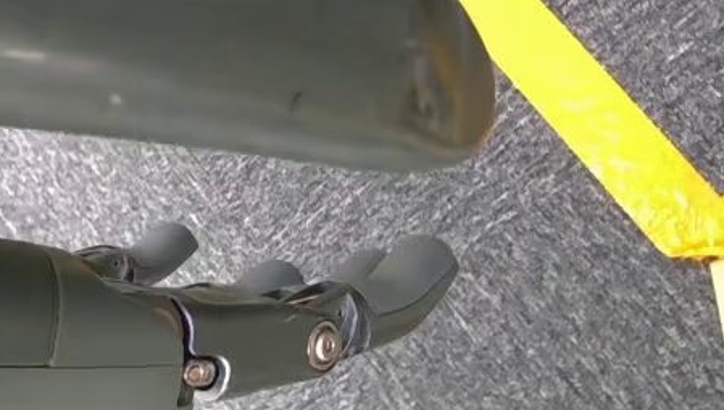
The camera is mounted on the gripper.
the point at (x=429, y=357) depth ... 28.1 inches
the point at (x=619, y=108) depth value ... 24.0 inches
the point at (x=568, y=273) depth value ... 25.6 inches
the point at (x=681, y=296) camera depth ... 24.4 inches
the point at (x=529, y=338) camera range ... 26.5 inches
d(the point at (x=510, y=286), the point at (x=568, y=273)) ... 2.0 inches
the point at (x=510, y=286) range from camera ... 26.5 inches
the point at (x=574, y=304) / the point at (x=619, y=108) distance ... 6.7 inches
